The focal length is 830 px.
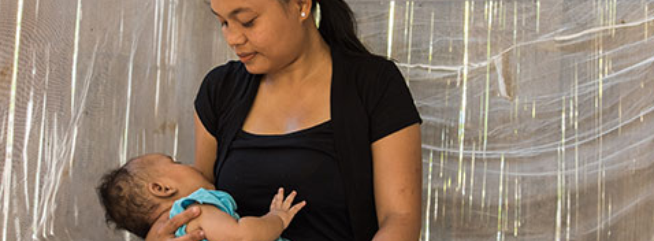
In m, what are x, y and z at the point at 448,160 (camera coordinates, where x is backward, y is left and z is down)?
(-2.71, -0.39, 0.13)

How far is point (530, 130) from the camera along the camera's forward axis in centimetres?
264

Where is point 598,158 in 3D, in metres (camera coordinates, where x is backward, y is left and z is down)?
(-2.58, -0.83, 0.12)

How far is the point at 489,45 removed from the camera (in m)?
2.68

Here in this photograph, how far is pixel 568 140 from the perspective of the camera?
2.60m

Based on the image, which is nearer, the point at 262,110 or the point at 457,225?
the point at 262,110

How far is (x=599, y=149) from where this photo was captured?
258cm

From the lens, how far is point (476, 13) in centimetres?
270

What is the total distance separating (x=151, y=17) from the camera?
2827 millimetres

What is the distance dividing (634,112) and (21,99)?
1.80 metres

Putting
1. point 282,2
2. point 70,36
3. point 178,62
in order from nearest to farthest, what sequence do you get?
point 282,2 < point 70,36 < point 178,62

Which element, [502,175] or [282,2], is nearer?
[282,2]

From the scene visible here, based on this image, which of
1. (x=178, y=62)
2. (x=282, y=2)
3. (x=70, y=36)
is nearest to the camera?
(x=282, y=2)

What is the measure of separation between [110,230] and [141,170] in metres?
1.24

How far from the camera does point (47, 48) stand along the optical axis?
93.7 inches

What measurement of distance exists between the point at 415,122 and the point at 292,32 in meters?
0.30

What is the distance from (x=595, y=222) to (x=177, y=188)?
1.46 m

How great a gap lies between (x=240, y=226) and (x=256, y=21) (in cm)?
40

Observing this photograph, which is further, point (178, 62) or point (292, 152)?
point (178, 62)

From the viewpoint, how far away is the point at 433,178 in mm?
2731

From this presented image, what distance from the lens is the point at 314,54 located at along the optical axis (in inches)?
69.0

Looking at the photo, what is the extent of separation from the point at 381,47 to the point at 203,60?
0.69 metres

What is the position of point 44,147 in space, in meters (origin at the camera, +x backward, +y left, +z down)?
(-2.42, 0.84, 0.08)
